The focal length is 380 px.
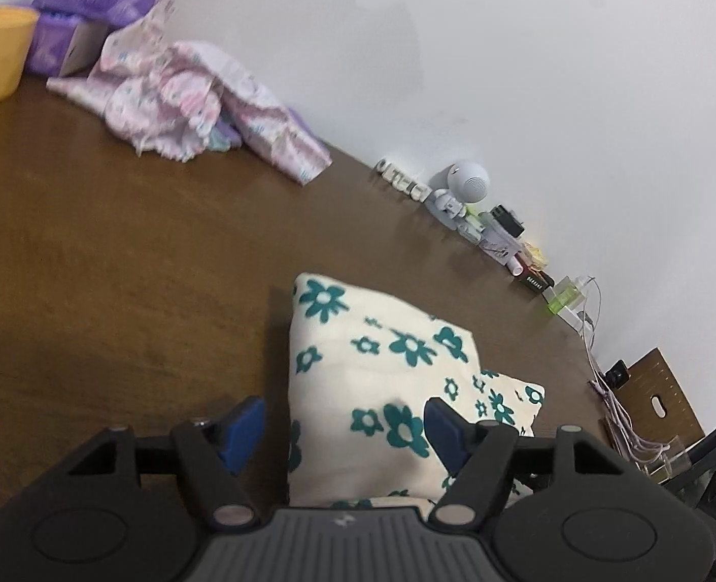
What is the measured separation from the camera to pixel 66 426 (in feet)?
0.364

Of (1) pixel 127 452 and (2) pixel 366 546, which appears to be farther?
(1) pixel 127 452

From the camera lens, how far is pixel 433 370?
200mm

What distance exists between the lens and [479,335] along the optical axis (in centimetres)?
43.4

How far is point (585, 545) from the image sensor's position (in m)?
0.043

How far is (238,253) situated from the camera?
0.852 ft

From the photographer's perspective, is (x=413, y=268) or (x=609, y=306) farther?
(x=609, y=306)

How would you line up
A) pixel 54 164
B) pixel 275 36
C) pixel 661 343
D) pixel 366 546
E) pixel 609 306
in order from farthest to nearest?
pixel 661 343 → pixel 609 306 → pixel 275 36 → pixel 54 164 → pixel 366 546

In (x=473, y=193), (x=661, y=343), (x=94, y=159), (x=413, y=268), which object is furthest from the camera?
(x=661, y=343)

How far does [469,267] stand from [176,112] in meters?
0.493

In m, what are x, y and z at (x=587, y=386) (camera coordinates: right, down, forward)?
(0.466, 0.184, 0.643)

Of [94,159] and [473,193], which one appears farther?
[473,193]

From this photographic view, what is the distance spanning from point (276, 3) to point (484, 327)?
22.41 inches

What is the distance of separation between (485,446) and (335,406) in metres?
0.081

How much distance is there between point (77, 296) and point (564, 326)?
3.167 feet

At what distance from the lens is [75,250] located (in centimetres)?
16.9

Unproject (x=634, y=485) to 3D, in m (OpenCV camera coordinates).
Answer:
(0.058, 0.039, 0.054)

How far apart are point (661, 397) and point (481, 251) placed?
97.2 centimetres

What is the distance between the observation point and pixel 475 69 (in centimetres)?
57.8

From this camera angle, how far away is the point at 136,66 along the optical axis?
0.266 metres

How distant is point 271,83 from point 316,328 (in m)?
0.519

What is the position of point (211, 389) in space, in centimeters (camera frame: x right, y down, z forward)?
(-7.2, 4.8, 17.3)

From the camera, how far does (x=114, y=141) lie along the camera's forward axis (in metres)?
0.255
